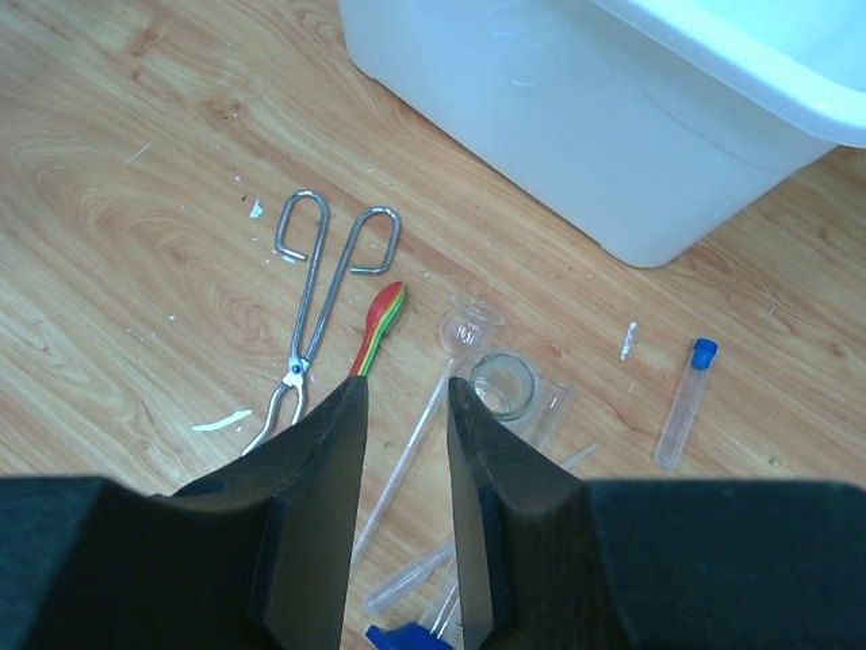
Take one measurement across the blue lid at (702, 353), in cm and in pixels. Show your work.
Actual size ≈ 2.0 cm
Edge pixels: (695, 368), (710, 339)
Size in the image = sqrt((710 - 695)^2 + (368 - 339)^2) = 33 px
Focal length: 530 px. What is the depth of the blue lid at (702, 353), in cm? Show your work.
Depth = focal length * actual size / size in the image = 530 * 2.0 / 33 = 32.1 cm
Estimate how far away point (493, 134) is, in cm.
32.4
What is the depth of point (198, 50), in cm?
38.2
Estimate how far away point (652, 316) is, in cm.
33.5
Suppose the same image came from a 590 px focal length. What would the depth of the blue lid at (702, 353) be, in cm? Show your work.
Depth = focal length * actual size / size in the image = 590 * 2.0 / 33 = 35.8 cm
